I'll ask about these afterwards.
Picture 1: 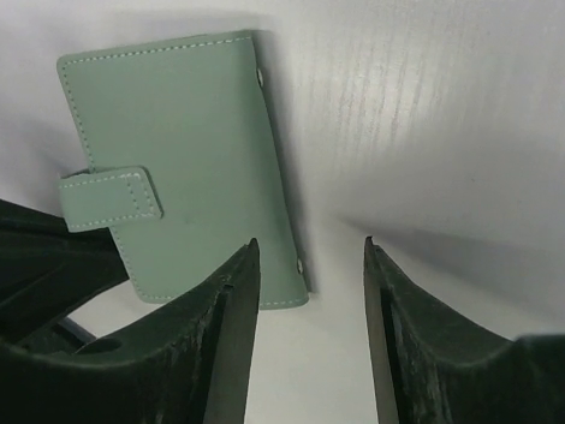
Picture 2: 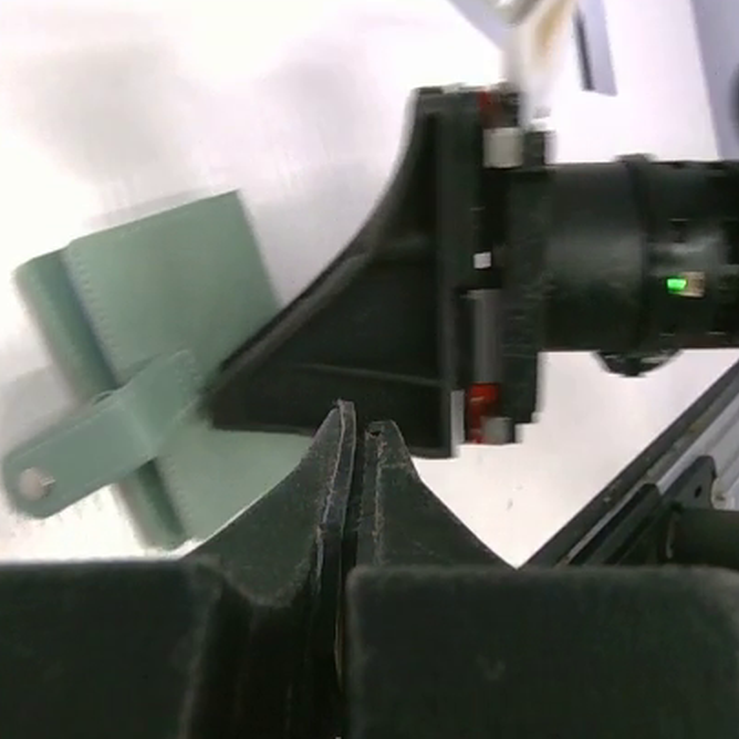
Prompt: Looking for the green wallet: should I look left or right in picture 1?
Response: left

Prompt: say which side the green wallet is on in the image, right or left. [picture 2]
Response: left

